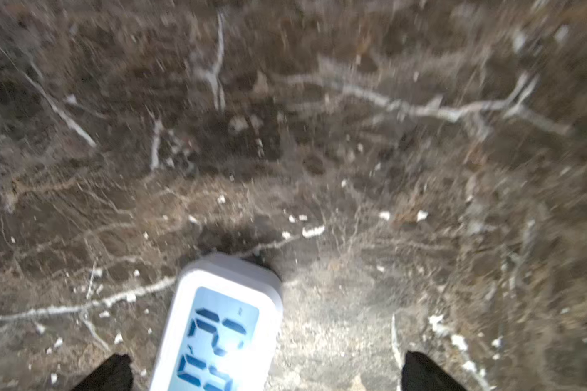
What is the distance that the fingertips are from the alarm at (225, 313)? Report lengths in millimeters.
99 millimetres

